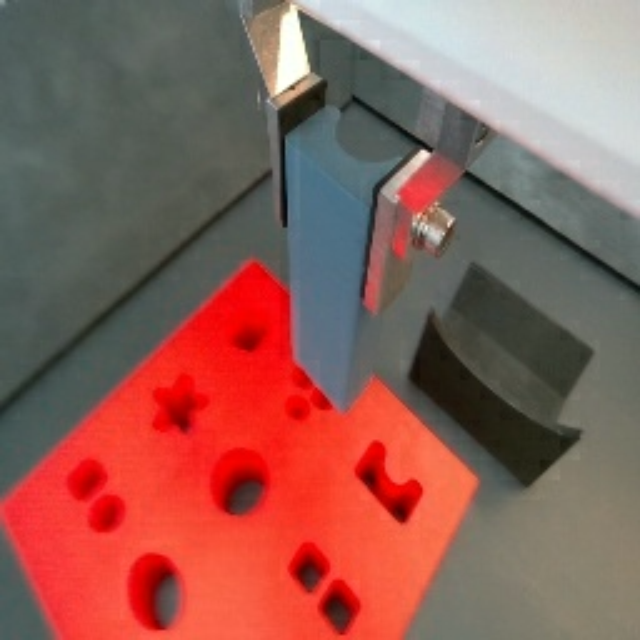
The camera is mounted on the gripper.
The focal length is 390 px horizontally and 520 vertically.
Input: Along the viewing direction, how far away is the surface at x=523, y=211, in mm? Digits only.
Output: 465
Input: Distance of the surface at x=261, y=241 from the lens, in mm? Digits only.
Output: 430
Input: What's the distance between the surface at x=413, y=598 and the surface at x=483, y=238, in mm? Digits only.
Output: 315
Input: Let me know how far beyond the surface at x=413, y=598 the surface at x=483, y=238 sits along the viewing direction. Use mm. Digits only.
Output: 207
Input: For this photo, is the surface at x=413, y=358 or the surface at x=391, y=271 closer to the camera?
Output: surface at x=391, y=271
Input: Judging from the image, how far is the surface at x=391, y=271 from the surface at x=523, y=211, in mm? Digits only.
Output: 416
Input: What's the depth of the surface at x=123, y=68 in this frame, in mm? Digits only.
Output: 367
